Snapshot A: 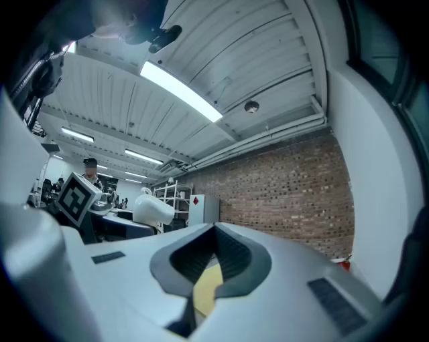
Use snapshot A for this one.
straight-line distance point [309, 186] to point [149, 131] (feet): 11.0
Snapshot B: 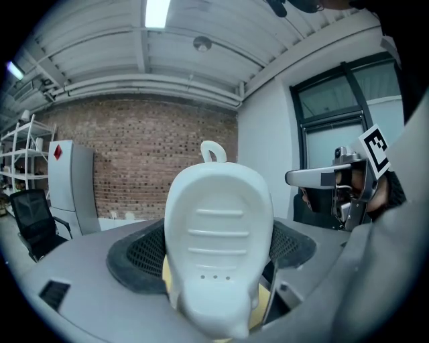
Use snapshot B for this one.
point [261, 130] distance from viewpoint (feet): 4.7
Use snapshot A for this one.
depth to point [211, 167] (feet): 9.6
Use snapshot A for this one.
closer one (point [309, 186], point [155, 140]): point [309, 186]
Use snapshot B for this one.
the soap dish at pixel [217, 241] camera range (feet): 0.2
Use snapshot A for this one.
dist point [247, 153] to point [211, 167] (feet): 3.7
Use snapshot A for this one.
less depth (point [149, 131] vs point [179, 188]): point [149, 131]
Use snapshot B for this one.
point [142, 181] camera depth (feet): 4.3
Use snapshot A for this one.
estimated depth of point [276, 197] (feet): 5.1
